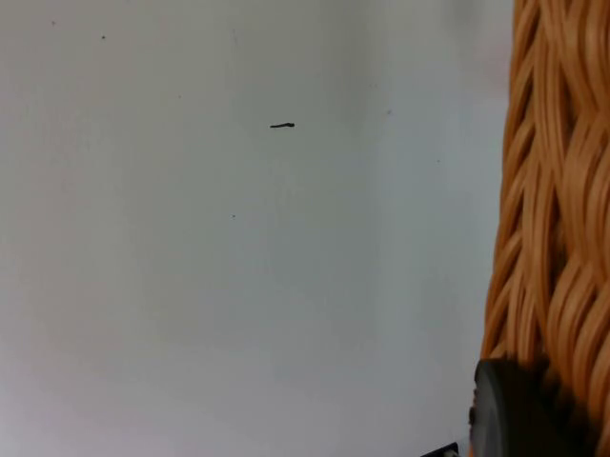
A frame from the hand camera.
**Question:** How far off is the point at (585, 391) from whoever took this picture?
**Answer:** The camera is 95 mm from the point at (585, 391).

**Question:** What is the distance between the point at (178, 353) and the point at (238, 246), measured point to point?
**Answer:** Around 67 mm.

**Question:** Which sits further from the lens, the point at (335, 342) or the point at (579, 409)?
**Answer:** The point at (335, 342), it's more distant.

